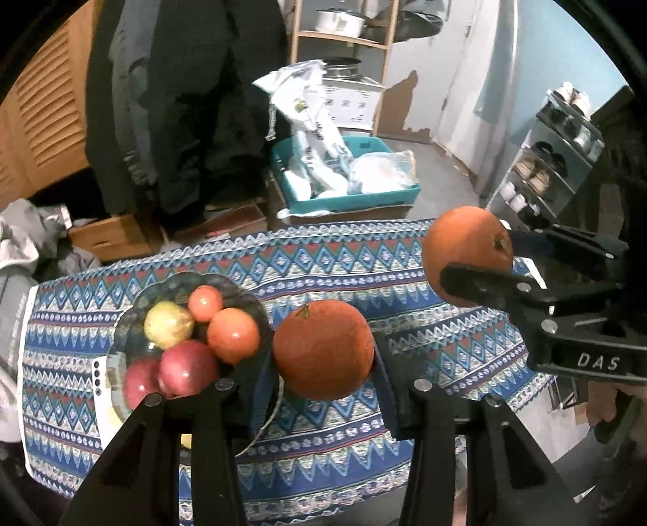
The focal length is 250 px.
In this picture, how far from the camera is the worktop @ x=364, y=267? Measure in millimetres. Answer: 398
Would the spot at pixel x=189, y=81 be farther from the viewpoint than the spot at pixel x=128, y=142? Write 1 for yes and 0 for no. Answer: 0
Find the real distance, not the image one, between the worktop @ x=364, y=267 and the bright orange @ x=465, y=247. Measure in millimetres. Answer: 281
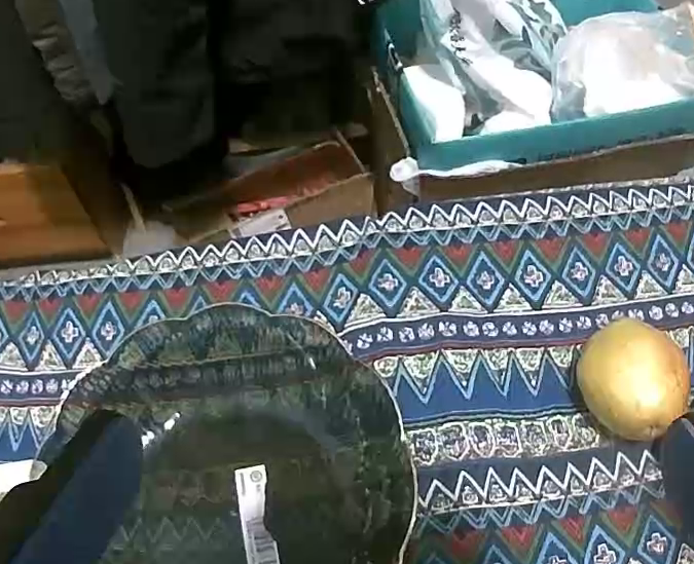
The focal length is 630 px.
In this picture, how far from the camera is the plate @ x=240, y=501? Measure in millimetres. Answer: 378
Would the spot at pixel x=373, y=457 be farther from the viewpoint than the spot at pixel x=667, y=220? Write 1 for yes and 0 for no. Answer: 0
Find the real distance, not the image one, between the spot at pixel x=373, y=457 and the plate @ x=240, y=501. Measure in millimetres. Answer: 97
